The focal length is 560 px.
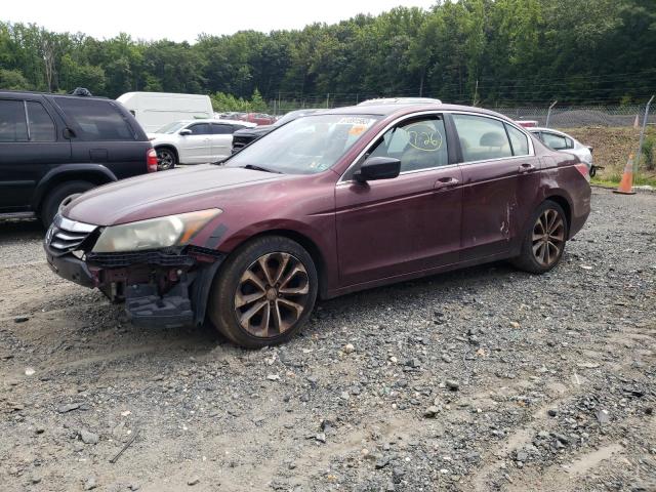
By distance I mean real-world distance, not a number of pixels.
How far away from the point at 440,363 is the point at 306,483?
4.72 ft

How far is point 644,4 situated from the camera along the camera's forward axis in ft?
183

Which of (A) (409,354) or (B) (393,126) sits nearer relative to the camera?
(A) (409,354)

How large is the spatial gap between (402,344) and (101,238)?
2074 mm

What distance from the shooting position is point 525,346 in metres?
3.90

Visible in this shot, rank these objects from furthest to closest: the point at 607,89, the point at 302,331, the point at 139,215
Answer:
the point at 607,89 > the point at 302,331 > the point at 139,215

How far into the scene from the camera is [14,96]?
7.14m

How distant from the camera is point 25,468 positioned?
2.53 metres

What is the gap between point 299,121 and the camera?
509 centimetres

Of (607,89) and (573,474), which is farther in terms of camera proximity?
(607,89)

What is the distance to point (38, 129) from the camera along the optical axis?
23.4ft

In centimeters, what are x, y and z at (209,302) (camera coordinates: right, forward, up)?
(-76, 360, -36)

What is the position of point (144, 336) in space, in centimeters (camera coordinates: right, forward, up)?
(-130, 397, -64)

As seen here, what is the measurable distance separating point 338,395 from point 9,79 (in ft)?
296

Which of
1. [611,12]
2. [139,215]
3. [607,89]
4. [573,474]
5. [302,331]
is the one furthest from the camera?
[611,12]

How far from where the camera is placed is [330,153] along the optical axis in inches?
169

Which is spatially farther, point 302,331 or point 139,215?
point 302,331

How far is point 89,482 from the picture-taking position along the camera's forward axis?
2.45 metres

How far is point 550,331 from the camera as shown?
13.7 feet

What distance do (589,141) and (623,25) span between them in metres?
36.6

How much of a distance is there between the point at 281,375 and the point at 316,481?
3.35 ft

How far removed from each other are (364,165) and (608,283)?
9.65 ft

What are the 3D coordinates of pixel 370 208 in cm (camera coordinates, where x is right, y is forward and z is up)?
(31, 414, 28)
